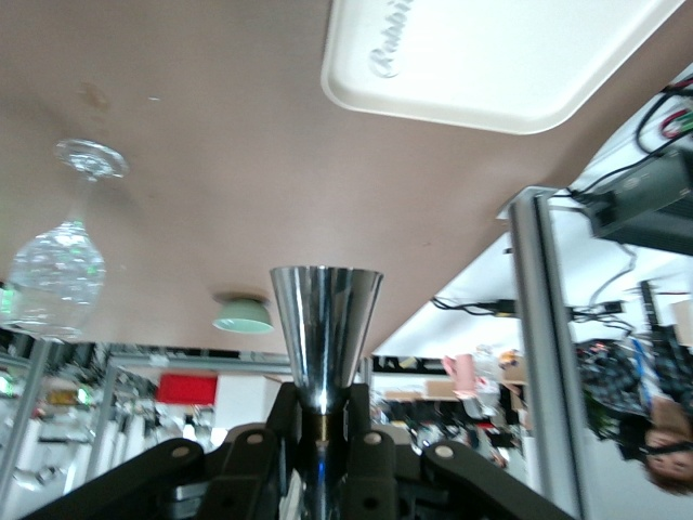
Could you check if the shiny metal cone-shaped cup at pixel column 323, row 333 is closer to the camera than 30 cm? Yes.
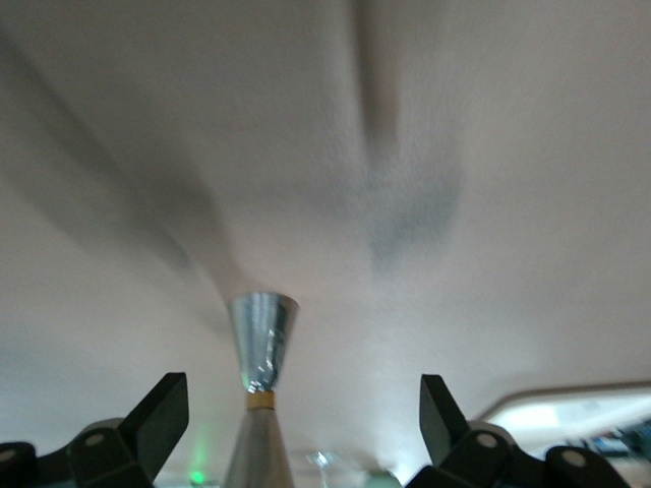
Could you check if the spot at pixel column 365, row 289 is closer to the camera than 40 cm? Yes.
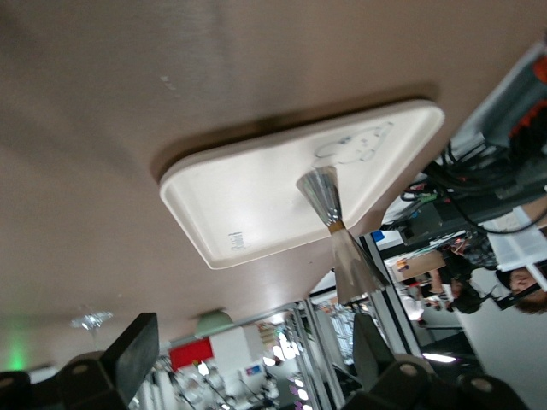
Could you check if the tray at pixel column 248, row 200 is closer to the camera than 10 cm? No.
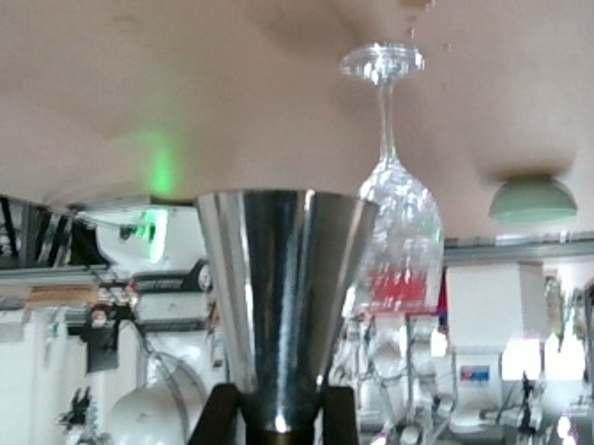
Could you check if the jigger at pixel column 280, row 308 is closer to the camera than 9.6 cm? No.
